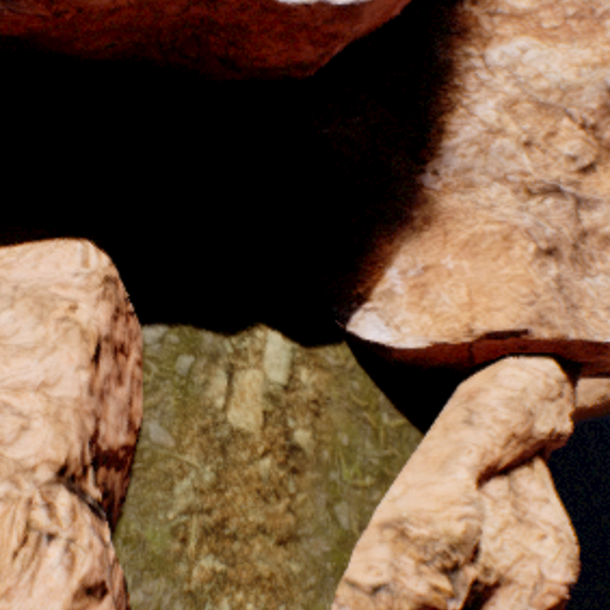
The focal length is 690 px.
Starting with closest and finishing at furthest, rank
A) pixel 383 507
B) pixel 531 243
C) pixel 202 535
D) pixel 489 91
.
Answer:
pixel 202 535
pixel 383 507
pixel 531 243
pixel 489 91

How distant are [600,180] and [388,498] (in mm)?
20060

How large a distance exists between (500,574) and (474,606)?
4.95ft

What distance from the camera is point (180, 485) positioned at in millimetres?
20360

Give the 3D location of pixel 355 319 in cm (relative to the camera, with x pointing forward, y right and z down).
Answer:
(2849, 184, 62)

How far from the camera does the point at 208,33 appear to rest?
75.6ft

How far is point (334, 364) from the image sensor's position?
27.5m

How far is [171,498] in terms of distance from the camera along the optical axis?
787 inches

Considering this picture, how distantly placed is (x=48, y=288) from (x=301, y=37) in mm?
12472

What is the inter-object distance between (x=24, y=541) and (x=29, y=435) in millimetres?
2332

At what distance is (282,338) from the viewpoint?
84.9 feet

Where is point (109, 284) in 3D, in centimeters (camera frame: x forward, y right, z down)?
(1914, -566, -56)

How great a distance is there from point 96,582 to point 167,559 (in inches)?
197

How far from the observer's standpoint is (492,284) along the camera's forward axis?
97.6 feet

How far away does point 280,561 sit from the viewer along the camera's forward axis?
2189 cm

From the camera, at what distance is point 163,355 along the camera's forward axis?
853 inches

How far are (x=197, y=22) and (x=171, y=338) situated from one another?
1018 cm

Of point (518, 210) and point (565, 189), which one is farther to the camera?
point (565, 189)

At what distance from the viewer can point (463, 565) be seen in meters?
24.0

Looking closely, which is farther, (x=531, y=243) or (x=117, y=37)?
(x=531, y=243)

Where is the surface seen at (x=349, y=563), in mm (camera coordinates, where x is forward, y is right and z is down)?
(24091, 1358, 8924)

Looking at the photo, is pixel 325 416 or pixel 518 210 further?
pixel 518 210

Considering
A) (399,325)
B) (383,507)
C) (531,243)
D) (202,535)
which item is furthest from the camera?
(531,243)
